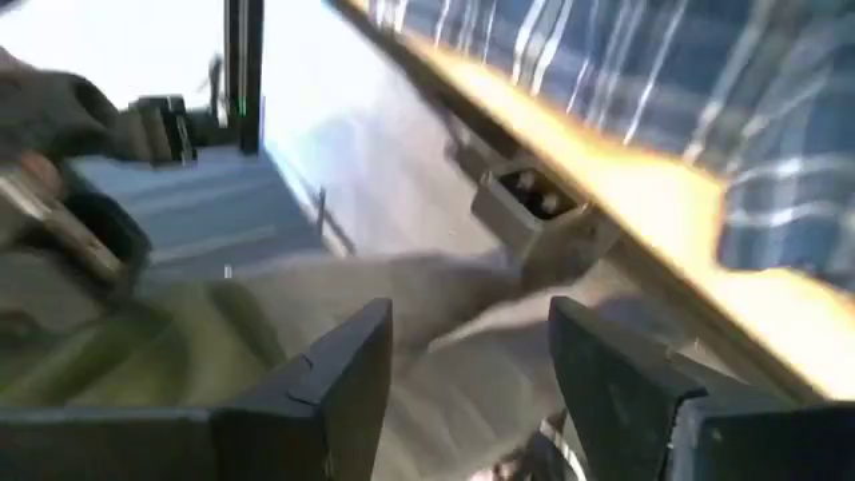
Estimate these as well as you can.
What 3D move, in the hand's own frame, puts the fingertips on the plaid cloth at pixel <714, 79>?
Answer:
You'd move 97 millimetres to the right, 56 millimetres up and 80 millimetres forward.
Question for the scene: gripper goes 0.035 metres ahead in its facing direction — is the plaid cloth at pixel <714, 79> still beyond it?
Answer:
Yes.
